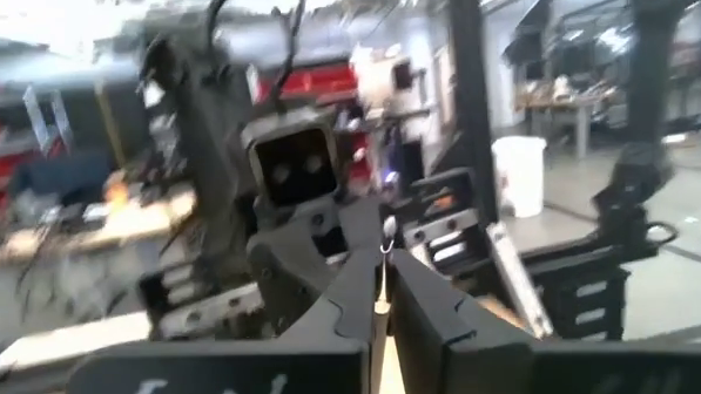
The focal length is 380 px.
Between the point at x=696, y=285 and the point at x=67, y=135, which is nearer the lens?
=> point at x=696, y=285
Depth reading at the point at x=658, y=169 in centimeters? Number only.
=> 54
Quick one: depth of the point at x=467, y=76 in centimeters? Number only.
=> 48
What depth would a depth sensor at the camera report for the point at x=571, y=7 in centimeters? Number only.
=> 422
